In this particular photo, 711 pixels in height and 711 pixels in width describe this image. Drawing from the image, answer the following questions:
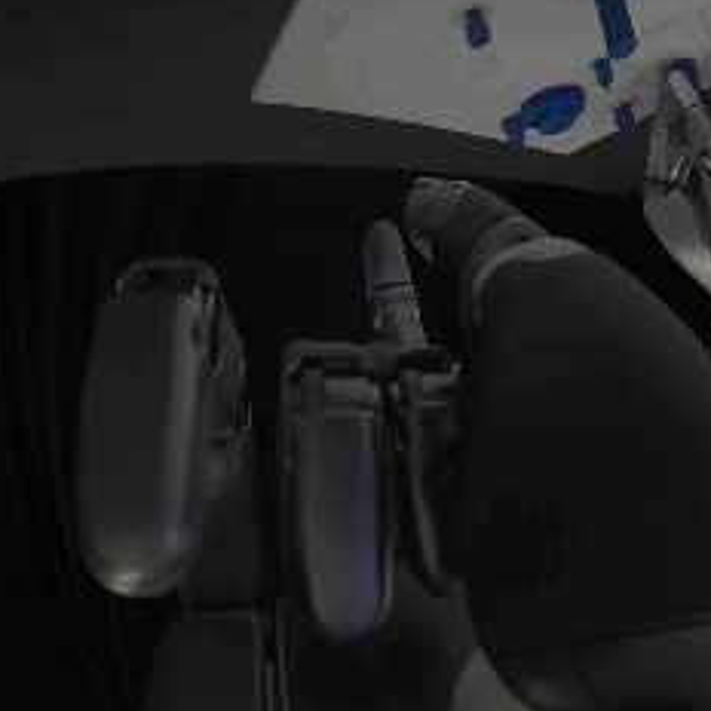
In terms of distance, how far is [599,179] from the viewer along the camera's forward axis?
56.6cm

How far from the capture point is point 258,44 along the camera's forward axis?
0.221 m

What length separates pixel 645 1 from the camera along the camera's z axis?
174 mm

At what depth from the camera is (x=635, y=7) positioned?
0.595 feet

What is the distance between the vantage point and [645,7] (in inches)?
7.04

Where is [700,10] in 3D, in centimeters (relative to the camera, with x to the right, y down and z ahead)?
(22.1, -19.1, 16.8)

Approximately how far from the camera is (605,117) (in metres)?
0.351

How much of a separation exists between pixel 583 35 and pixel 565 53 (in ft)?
0.119

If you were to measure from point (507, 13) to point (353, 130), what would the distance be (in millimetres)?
175

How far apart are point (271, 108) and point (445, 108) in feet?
0.468

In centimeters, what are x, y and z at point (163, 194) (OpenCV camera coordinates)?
(-43.2, -26.3, 85.4)

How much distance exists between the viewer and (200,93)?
0.254 m

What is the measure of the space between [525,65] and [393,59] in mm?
103

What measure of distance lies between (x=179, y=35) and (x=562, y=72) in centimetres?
27.7

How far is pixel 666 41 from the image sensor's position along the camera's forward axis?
208mm

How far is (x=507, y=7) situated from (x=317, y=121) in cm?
17.4

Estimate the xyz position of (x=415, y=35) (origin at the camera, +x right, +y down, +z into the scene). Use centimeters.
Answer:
(2.8, -15.5, 21.9)

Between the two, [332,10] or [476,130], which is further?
[476,130]

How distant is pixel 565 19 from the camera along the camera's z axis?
0.615 feet
